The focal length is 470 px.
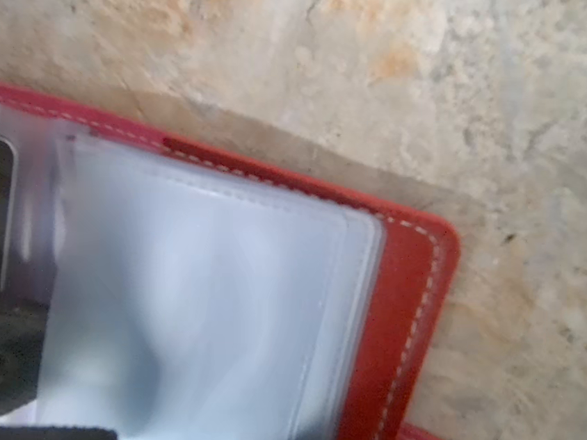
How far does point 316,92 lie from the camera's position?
8.8 centimetres

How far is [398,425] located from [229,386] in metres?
0.035

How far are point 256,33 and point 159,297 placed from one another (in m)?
0.054

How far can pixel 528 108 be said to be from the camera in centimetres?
8.0

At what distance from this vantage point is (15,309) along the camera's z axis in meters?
0.105

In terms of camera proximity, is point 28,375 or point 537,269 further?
point 28,375

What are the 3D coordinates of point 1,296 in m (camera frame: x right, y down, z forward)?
(-0.066, 0.016, 0.106)

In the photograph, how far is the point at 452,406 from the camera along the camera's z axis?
0.093 meters

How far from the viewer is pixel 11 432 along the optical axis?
0.077 meters

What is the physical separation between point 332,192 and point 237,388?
0.043 m

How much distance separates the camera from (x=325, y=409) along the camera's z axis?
0.096 metres

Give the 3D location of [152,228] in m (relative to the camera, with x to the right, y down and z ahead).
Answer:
(-0.029, 0.002, 0.096)

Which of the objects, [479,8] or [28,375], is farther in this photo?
[28,375]

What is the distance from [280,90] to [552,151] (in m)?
0.050

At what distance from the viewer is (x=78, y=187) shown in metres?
0.098

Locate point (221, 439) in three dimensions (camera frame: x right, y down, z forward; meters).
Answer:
(-0.016, 0.045, 0.102)

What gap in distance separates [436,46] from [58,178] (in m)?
0.080

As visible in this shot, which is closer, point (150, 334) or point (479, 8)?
point (479, 8)

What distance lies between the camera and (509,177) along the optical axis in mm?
82

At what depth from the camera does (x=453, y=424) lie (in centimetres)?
9.4
